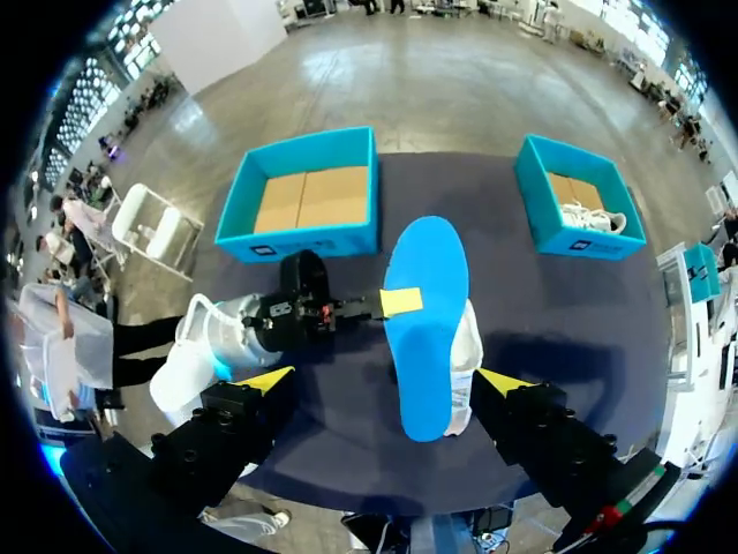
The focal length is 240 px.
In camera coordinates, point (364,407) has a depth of 18.6 in.
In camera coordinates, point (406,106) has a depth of 71.5 in.
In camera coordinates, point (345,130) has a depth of 20.4 in.
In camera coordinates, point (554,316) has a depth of 19.1 in.
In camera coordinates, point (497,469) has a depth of 15.7 in.
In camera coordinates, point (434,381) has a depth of 9.5 in.
